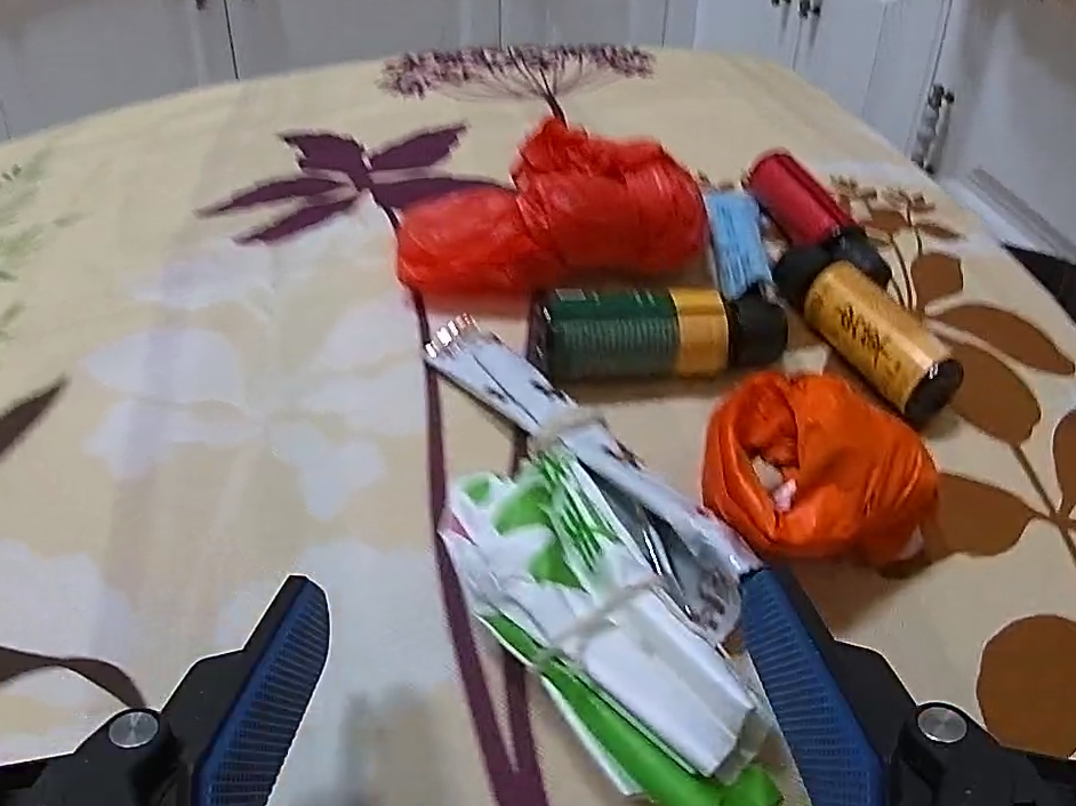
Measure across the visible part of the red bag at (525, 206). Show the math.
Actual size ≈ 9.4 cm
Edges: (400, 224), (695, 184)
Apparent size = √((695 − 400)² + (224 − 184)²) = 298 px
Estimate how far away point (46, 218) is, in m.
0.277
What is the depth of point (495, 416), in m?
0.187
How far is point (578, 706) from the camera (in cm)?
11.5
